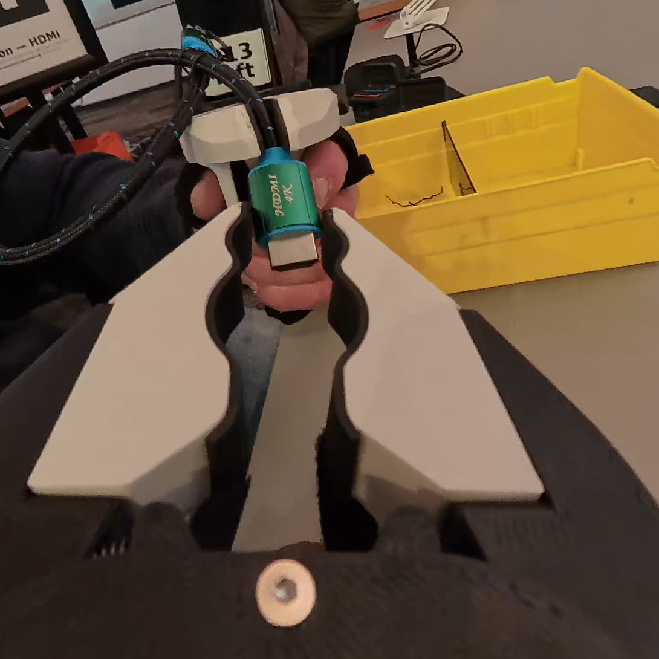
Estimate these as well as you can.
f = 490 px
Q1. Estimate the distance from the camera to pixel (625, 48). In cm, please.
A1. about 78.6 centimetres

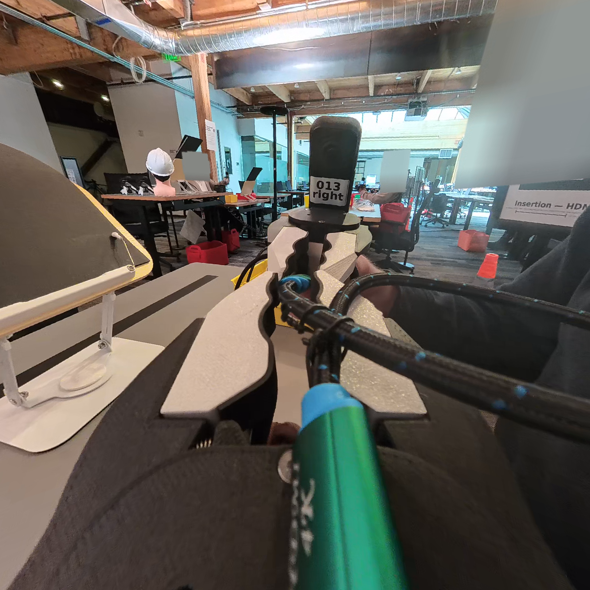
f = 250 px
Q2. Estimate the distance from the camera to pixel (203, 12). In cm, please.
A2. about 352.8 centimetres

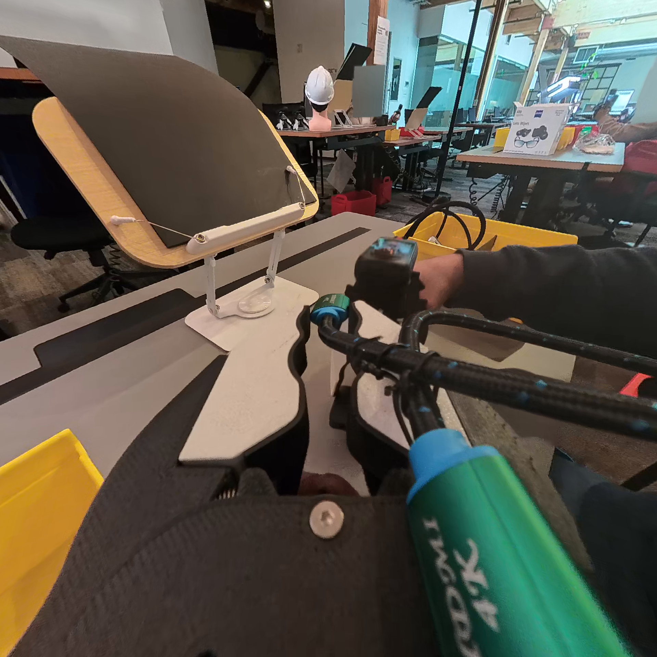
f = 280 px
Q3. Estimate the distance from the camera to pixel (62, 298). In cm, please.
A3. about 172.2 centimetres

